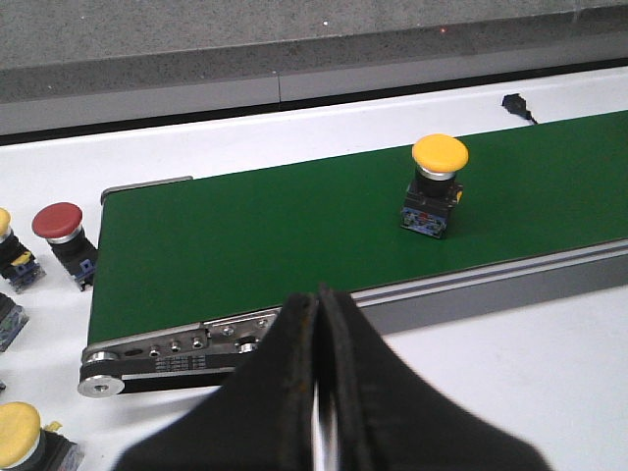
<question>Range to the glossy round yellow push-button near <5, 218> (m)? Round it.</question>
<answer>0.40 metres</answer>
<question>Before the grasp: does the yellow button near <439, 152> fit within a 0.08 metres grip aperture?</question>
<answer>yes</answer>
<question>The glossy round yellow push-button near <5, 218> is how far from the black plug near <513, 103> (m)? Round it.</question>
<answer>0.56 metres</answer>
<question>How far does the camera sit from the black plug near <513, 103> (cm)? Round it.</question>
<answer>60 centimetres</answer>
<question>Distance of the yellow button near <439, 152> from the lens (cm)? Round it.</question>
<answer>33 centimetres</answer>
